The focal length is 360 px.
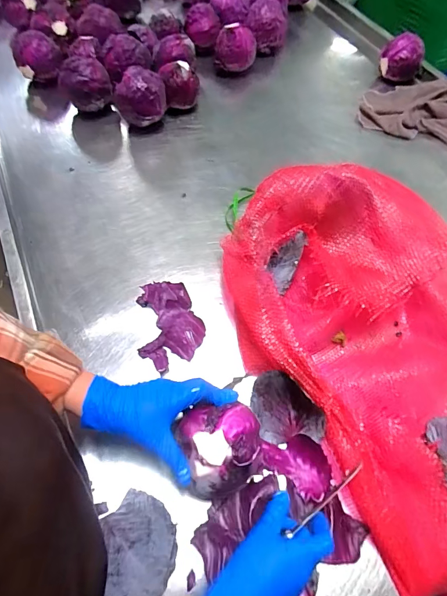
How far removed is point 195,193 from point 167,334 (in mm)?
324

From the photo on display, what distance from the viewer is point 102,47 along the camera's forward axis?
0.791 meters

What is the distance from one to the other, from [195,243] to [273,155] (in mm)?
320

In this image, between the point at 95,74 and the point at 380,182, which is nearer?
the point at 380,182

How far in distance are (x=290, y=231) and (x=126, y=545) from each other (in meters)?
0.493

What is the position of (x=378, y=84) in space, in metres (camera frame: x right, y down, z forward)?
(0.422, -0.581, 0.996)

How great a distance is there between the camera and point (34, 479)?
9.22 inches

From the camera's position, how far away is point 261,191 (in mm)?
602

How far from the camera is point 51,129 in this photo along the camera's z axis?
819 mm

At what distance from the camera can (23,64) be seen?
2.657ft

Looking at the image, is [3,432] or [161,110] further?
[161,110]

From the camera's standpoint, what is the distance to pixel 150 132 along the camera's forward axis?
82.0 cm

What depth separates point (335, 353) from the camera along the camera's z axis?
57.5 centimetres

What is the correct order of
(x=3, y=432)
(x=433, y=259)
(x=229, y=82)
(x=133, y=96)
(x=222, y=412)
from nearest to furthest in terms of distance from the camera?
(x=3, y=432), (x=222, y=412), (x=433, y=259), (x=133, y=96), (x=229, y=82)

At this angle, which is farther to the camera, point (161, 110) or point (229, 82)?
point (229, 82)

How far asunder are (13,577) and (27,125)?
0.857 meters

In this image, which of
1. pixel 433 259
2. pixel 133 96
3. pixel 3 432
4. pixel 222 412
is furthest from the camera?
pixel 133 96

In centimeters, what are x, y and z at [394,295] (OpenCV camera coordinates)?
(27.1, -0.4, 57.7)

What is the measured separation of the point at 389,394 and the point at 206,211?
0.457 m

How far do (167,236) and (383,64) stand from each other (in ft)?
2.505

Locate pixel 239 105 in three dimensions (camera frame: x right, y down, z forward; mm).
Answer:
(40, -473, 895)

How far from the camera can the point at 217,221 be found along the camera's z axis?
70.5 cm

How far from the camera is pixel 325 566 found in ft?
1.431
